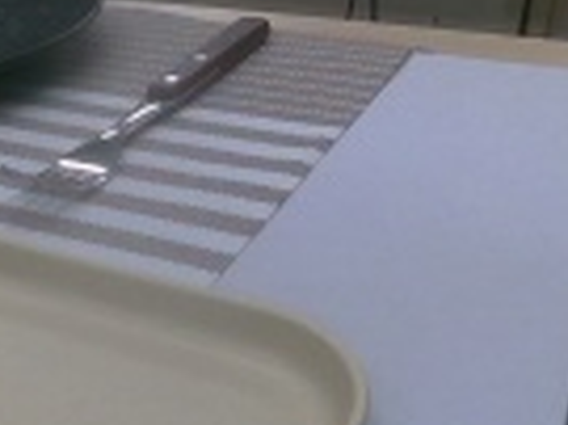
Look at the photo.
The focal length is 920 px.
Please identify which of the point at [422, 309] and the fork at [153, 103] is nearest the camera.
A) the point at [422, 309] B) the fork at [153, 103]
A) the point at [422, 309]
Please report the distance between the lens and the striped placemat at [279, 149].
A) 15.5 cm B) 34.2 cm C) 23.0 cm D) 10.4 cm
B) 34.2 cm
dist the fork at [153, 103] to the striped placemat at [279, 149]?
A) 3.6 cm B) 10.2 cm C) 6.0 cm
C) 6.0 cm
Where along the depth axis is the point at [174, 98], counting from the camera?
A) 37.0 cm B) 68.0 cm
A) 37.0 cm
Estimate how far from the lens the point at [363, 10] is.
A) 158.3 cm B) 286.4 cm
A) 158.3 cm
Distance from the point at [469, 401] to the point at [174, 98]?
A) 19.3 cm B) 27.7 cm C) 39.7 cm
A) 19.3 cm
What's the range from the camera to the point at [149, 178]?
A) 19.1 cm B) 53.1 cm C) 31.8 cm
C) 31.8 cm
